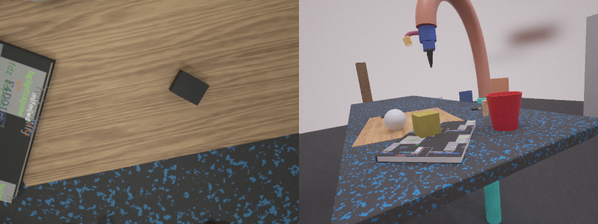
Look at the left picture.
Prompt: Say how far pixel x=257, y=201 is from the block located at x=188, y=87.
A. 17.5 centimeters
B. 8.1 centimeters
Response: A

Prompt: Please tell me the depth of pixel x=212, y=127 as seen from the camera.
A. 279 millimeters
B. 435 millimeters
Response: A

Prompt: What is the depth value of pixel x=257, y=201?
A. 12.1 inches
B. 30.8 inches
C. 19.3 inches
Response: A

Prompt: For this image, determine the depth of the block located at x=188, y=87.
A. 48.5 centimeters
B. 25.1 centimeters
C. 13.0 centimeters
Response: B

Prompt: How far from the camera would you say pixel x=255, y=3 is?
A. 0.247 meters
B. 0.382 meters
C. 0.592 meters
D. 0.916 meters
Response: A

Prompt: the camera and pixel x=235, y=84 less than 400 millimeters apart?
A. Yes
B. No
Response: A

